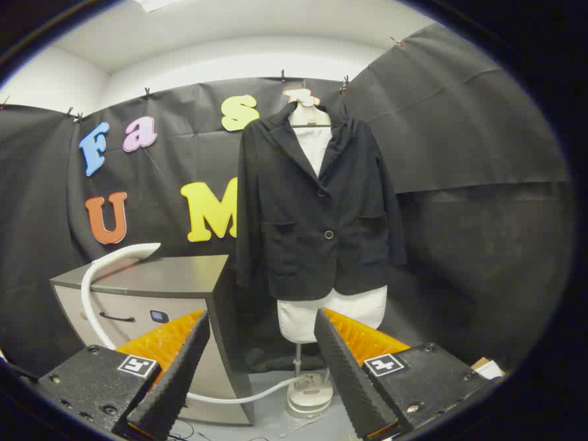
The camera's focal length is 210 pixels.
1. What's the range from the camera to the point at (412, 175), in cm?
67.7 cm
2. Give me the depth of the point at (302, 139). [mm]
566 mm
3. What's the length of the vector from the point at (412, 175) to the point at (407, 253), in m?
0.353 m
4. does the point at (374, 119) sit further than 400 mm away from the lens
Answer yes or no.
yes
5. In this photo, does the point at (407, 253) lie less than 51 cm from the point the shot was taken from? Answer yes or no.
no
